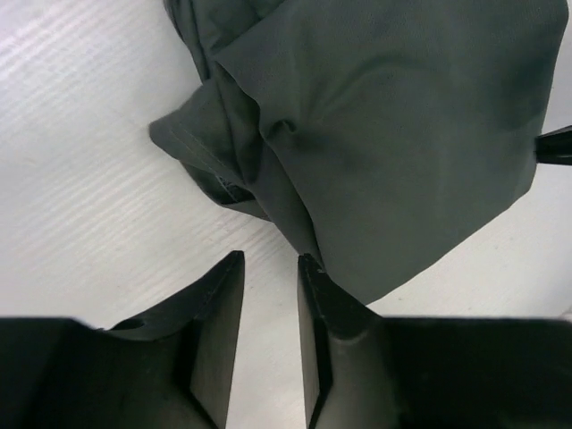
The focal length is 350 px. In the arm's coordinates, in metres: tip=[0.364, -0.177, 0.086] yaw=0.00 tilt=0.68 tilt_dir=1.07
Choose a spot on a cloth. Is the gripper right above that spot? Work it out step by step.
Cloth: at (368, 125)
Where the gripper would land: (234, 218)
Error right in the image ≈ 0.066 m
Error up in the image ≈ 0.054 m
Image right, in the arm's axes = (cos(yaw), sin(yaw)) = (cos(0.00), sin(0.00)) = (1.000, 0.000)
Image up, in the arm's axes = (-sin(yaw), cos(yaw)) = (0.000, 1.000)
Move = error right * image right + error up * image up = 0.066 * (1.000, 0.000) + 0.054 * (0.000, 1.000) = (0.066, 0.054) m
Goal = tip + move = (0.364, -0.177) + (0.066, 0.054) = (0.430, -0.123) m
Distance to move = sqrt(0.066^2 + 0.054^2) = 0.085 m
Lined up (within 0.02 m)? 0.085 >= 0.02, so no
